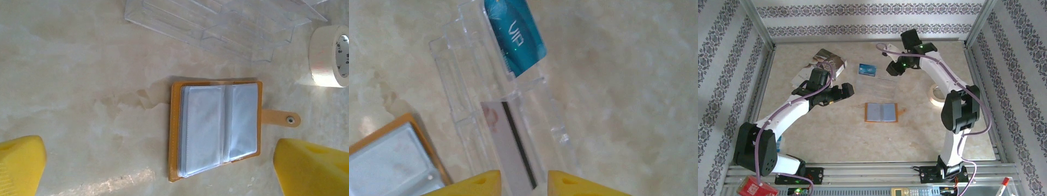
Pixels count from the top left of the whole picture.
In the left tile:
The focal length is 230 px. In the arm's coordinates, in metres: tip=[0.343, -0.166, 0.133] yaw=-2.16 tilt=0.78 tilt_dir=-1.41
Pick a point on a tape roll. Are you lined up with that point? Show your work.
Tape roll: pixel (330, 56)
Where the gripper would land, going straight down: (75, 111)
Offset right in the picture ~ 0.415 m
Offset up in the picture ~ 0.065 m
Picture right, in the arm's axes = (cos(yaw), sin(yaw)) = (cos(-2.16), sin(-2.16)) = (-0.556, -0.831)
Picture up, in the arm's axes = (-sin(yaw), cos(yaw)) = (0.831, -0.556)
Move = offset right * picture right + offset up * picture up = 0.415 * (-0.556, -0.831) + 0.065 * (0.831, -0.556) = (-0.177, -0.381) m
New position = tip + move = (0.343, -0.166) + (-0.177, -0.381) = (0.166, -0.547) m
Distance to move = sqrt((-0.177)**2 + (-0.381)**2) = 0.420 m
Lined up (within 0.02 m)? 0.420 >= 0.02, so no
